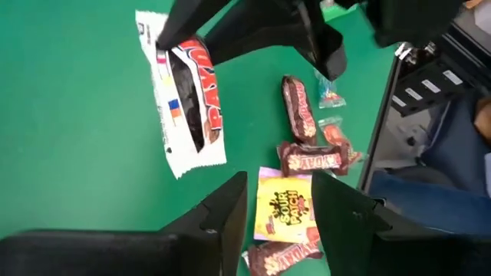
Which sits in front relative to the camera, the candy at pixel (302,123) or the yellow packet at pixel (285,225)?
The yellow packet
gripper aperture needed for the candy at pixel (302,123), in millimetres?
31 mm
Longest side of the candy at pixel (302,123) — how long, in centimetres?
9.2 cm
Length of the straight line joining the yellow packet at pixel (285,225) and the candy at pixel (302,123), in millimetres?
124 mm
